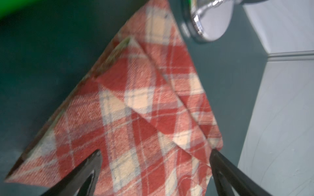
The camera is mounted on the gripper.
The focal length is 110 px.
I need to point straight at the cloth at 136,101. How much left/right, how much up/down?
2.9 cm left, 0.8 cm up
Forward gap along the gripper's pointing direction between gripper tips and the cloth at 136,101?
Roughly 7.7 cm
